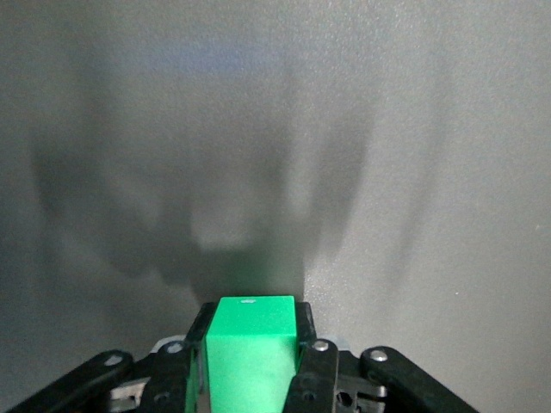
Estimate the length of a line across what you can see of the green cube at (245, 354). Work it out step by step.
Real size ≈ 3.3 cm
Opposite edges: (207, 354), (296, 354)
Apparent size = 296 - 207 = 89 px
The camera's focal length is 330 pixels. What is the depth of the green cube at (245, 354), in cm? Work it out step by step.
Distance from the camera = focal length · real size / apparent size = 330 · 3.3 / 89 = 12.2 cm
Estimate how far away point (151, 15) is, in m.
0.121
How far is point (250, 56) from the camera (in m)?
0.127
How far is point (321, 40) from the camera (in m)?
0.127
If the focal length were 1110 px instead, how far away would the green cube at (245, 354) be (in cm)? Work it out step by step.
Distance from the camera = focal length · real size / apparent size = 1110 · 3.3 / 89 = 41.2 cm
